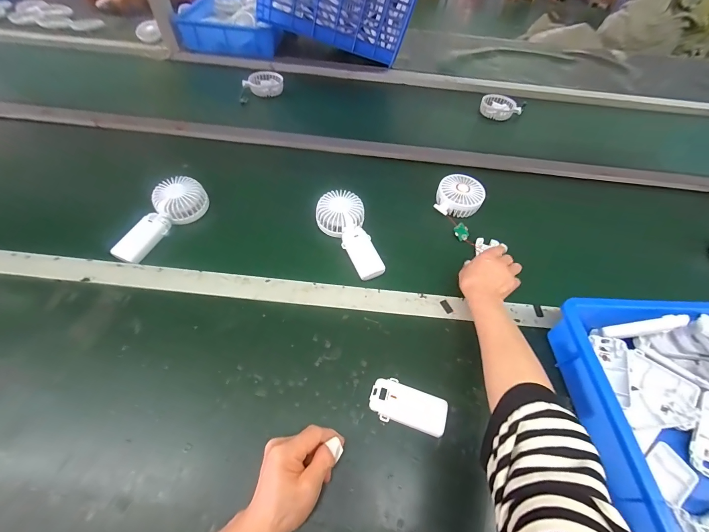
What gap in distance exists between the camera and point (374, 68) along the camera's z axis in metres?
0.998

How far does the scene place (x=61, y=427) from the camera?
37.1 cm

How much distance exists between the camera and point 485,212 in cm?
86.5

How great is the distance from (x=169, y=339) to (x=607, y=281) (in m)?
0.870

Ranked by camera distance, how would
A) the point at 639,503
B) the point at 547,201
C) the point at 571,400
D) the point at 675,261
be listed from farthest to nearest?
the point at 547,201, the point at 675,261, the point at 571,400, the point at 639,503

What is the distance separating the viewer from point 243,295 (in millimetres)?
481

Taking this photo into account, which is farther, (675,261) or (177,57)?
(177,57)

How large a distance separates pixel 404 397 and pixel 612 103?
3.723ft

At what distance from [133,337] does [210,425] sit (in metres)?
0.167

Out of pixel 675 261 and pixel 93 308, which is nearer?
pixel 93 308

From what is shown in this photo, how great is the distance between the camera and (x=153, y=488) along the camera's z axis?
13.41 inches

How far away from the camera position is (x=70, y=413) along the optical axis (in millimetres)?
380

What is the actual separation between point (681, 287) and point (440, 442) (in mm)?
626

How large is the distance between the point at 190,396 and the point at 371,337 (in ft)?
0.799

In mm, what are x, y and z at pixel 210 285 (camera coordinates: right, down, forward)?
(-219, 30, 483)

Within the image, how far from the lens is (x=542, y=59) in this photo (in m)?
1.118

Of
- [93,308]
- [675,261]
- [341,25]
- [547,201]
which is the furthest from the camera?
[341,25]

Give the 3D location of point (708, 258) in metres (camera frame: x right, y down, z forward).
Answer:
(0.703, -0.016, 0.630)

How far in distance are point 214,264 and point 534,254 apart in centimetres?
80.2

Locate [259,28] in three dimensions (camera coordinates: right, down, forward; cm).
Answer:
(-27.4, -68.8, 91.8)

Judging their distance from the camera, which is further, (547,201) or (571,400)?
(547,201)

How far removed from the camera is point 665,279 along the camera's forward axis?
2.127 ft

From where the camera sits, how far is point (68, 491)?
1.096 feet
